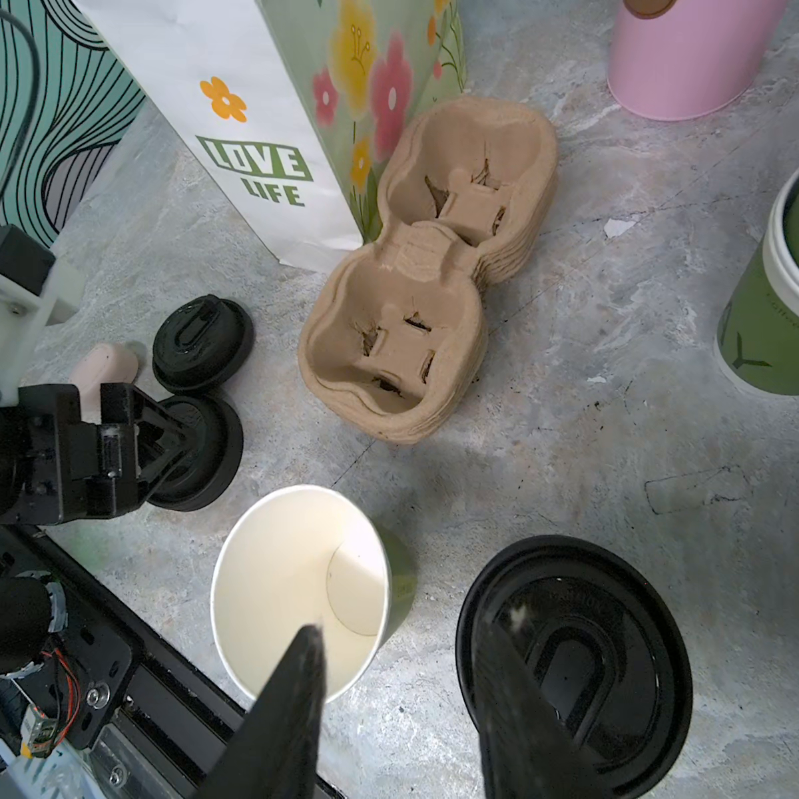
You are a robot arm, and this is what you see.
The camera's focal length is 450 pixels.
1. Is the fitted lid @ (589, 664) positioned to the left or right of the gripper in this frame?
right
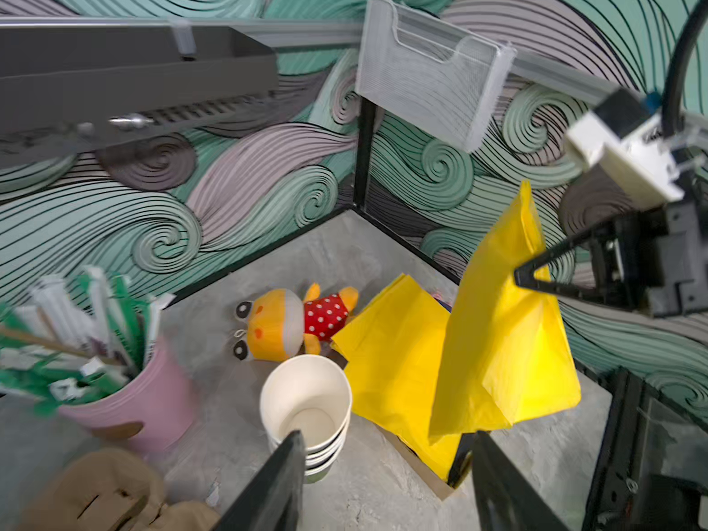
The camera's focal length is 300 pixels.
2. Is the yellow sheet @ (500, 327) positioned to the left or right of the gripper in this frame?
right
